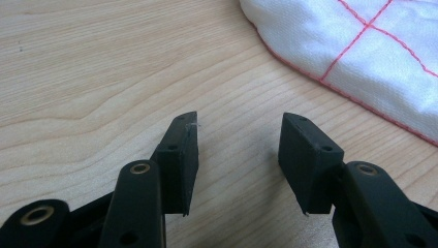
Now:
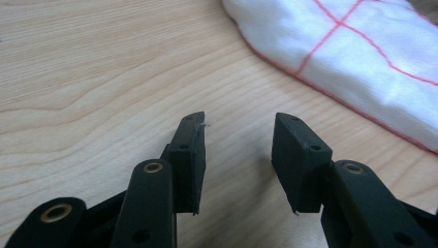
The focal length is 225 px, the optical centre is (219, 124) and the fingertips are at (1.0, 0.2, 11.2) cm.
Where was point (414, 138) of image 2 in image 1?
out of view
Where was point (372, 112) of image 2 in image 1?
[405, 120]
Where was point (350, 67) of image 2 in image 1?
[381, 72]
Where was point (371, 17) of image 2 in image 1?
[403, 17]
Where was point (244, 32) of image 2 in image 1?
[264, 36]
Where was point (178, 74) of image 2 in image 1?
[197, 81]
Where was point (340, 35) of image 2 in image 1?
[369, 38]
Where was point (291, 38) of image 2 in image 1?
[316, 42]
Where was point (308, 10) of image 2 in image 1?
[334, 12]
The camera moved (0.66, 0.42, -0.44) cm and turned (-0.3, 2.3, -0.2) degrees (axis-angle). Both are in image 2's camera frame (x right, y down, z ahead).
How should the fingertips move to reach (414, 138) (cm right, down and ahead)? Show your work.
In image 1: out of view, so can't triangulate
Depth: about 11.8 cm
Right of the camera: about 10.4 cm
Down from the camera: about 0.8 cm
Offset = (right, down, depth) - fingertips = (10.4, 0.8, 11.8) - (1.0, 0.2, 11.2) = (9.4, 0.6, 0.6) cm
Between the fingers? no
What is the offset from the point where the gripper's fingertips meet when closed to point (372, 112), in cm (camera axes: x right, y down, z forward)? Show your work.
In image 1: (405, 120)
Lens distortion: small
With the camera's turn undone = (405, 120) rotated by (0.3, -2.3, 0.2) degrees = (390, 120)
Shift in x = 390 - 372 = 18 px
Pixels from centre = 390 - 219 = 171 px
Depth = (focal length * move right - pixels from centre * move ahead) / shift = (225 * 0.66 - 171 * (-0.44)) / 18 = (148.5 - (-75.24)) / 18 = 223.74 / 18 = 12.4 cm
Right of the camera = (x - centre x) * depth / focal length = (372 - 219) * 12.4 / 225 = 8.4 cm
Down from the camera = (y - centre y) * depth / focal length = (112 - 124) * 12.4 / 225 = -0.7 cm
Offset = (right, down, depth) - fingertips = (8.4, -0.7, 12.4) - (1.0, 0.2, 11.2) = (7.4, -0.9, 1.2) cm
Between the fingers? no
